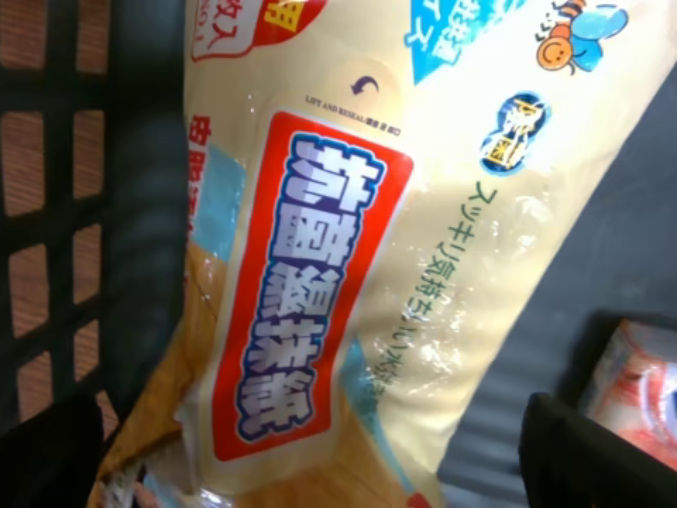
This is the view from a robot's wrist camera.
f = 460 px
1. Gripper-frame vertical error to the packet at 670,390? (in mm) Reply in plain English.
For the arm to point straight at the packet at 670,390, its up/down shift in gripper coordinates is 21 millimetres down.
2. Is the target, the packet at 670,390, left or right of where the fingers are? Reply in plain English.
To reach the packet at 670,390, the hand has to go right.
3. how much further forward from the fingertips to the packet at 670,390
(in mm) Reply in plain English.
Measured along the approach axis, the fingertips are short of the packet at 670,390 by 30 millimetres.
